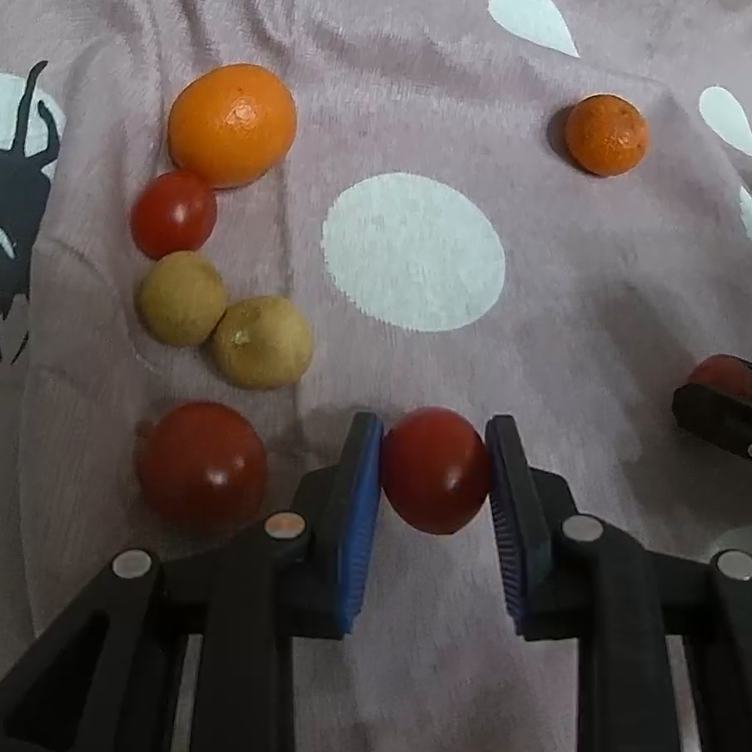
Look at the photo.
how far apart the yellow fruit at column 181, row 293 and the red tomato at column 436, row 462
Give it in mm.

Close to 76 millimeters.

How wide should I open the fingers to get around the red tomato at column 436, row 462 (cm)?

Something like 2.5 centimeters.

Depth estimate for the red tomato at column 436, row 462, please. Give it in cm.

Approximately 10.4 centimeters.

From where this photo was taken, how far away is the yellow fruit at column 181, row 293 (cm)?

Estimated at 11.9 centimeters.

